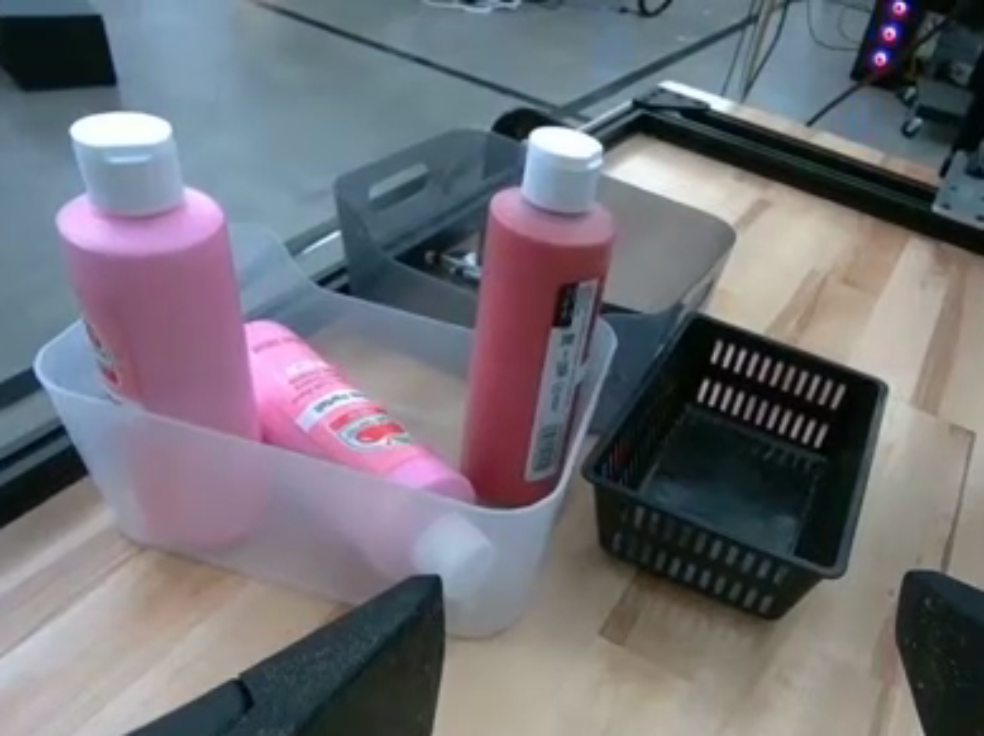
the black basket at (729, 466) separation from fingertips (cm):
32.3
